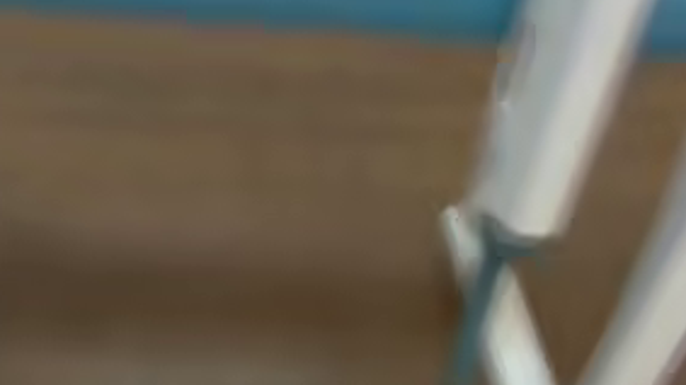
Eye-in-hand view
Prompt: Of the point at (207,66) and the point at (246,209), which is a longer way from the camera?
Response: The point at (207,66)

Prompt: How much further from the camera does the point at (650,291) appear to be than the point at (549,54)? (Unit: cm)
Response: ~7.9 cm

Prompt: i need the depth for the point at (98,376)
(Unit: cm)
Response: ~36.4 cm

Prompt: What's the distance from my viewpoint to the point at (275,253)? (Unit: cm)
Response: ~43.9 cm

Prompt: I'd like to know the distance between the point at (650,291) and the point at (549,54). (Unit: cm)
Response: ~11.8 cm

